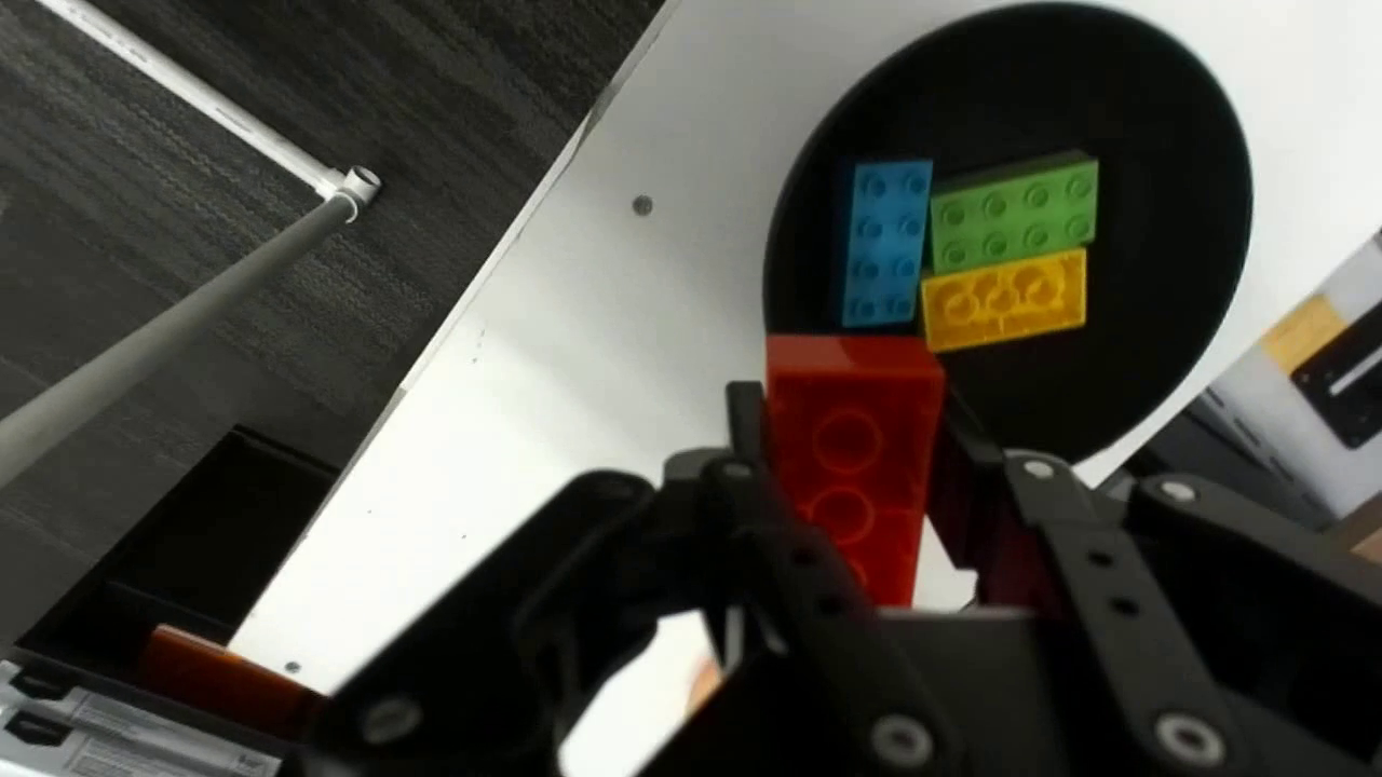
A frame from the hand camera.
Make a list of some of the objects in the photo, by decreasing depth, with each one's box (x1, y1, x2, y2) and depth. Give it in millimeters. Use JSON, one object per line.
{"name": "white metal pipe", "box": [0, 168, 377, 488], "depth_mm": 544}
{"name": "yellow toy brick", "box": [922, 248, 1086, 353], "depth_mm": 305}
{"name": "black round plate", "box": [764, 4, 1251, 462], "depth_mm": 302}
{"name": "green toy brick", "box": [931, 151, 1098, 275], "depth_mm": 294}
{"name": "blue toy brick", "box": [837, 160, 932, 328], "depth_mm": 274}

